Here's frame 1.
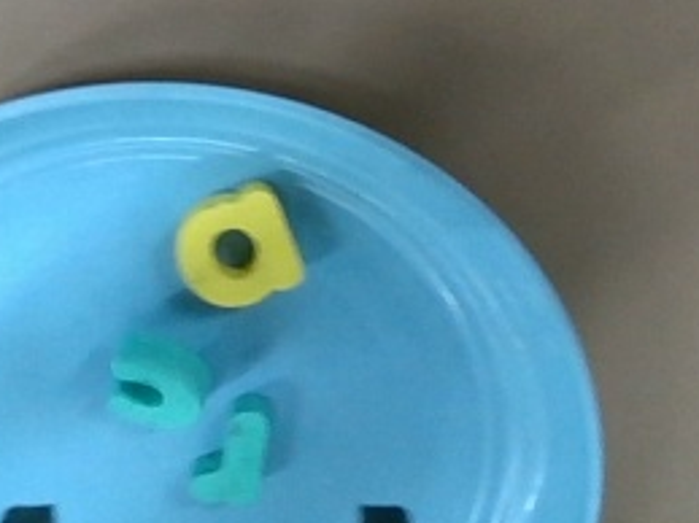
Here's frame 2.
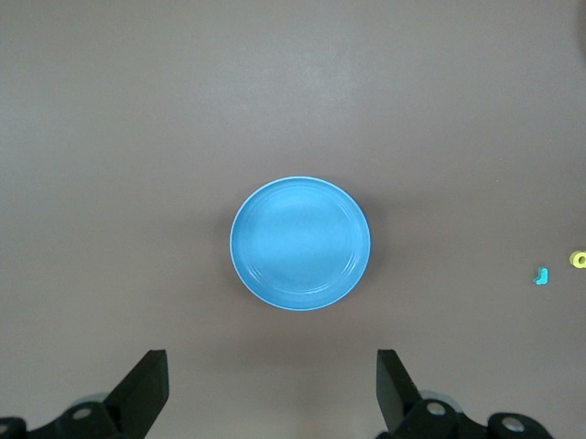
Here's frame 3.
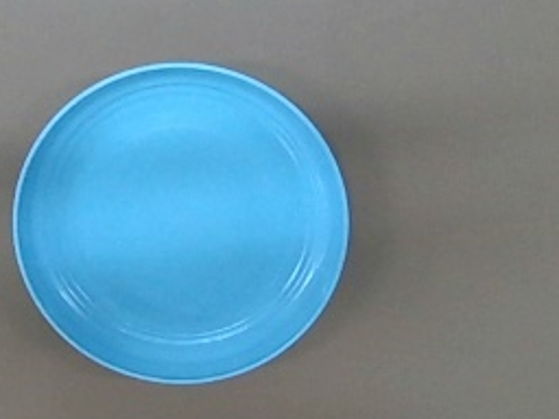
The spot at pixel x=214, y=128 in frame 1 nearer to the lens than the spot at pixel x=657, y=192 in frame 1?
yes

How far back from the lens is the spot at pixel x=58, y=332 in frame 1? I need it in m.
0.235 meters

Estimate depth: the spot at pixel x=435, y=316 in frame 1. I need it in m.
0.242 meters

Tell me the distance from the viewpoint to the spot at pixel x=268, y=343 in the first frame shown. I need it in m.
0.242 meters

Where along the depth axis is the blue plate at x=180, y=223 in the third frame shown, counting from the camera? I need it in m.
0.514 meters

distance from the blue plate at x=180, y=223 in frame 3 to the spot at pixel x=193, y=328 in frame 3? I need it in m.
0.068 meters

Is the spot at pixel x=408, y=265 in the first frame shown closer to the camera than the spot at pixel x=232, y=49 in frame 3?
yes

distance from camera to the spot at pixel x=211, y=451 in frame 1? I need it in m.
0.252 meters

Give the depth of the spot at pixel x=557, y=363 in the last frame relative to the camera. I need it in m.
0.570 meters

